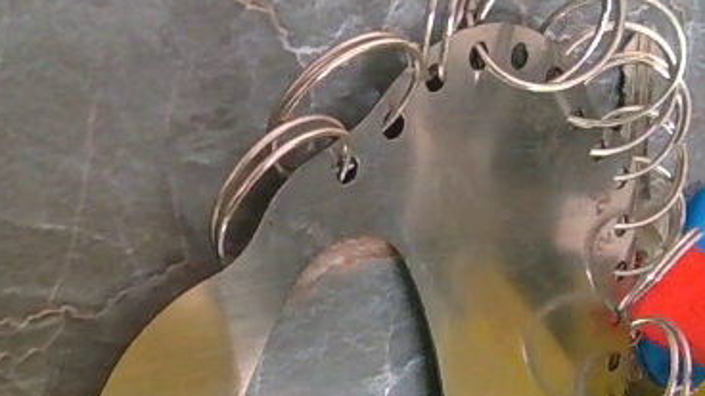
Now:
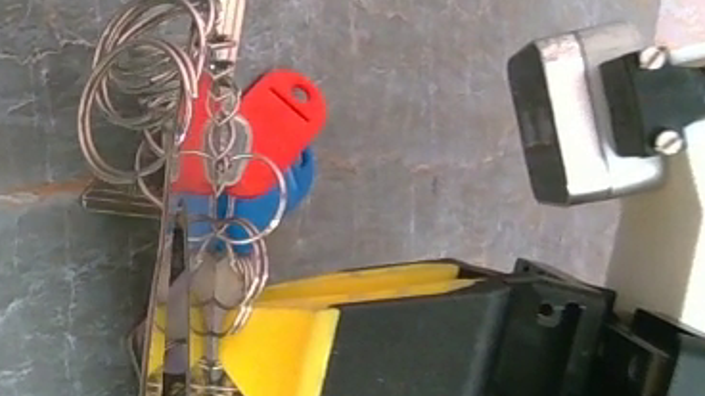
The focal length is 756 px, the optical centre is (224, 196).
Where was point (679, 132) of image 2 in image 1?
moved
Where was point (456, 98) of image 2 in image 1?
out of view
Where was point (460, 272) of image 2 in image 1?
moved
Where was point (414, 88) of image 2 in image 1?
out of view
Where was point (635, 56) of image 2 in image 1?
moved
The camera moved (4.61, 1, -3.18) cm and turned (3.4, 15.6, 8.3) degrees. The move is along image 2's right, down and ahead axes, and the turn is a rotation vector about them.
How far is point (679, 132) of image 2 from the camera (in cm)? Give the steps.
Same point in image 1: it moved, so can't triangulate
Estimated depth ≈ 16.2 cm
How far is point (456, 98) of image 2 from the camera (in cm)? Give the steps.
Same point in image 1: out of view, so can't triangulate
Estimated depth ≈ 32.2 cm
